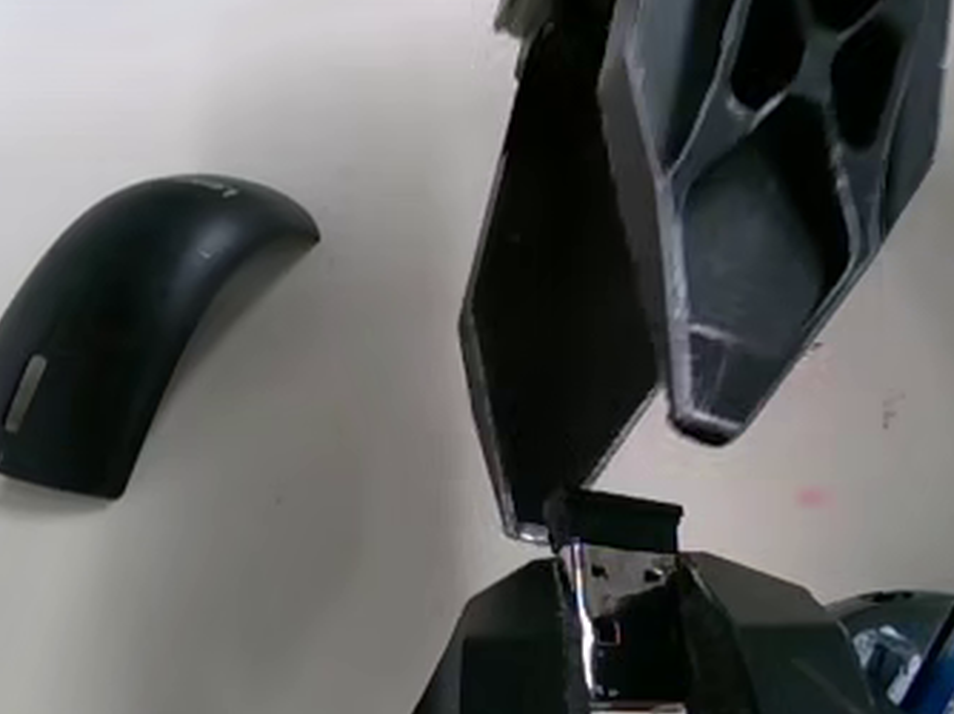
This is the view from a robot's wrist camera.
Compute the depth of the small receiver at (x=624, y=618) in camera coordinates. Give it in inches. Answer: Estimated at 3.8 in.
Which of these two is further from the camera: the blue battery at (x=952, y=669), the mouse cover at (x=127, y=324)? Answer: Looks like the mouse cover.
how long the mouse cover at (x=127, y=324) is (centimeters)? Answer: It's about 9.6 cm long.
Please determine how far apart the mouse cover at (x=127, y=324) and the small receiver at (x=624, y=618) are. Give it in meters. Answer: 0.208 m or so.
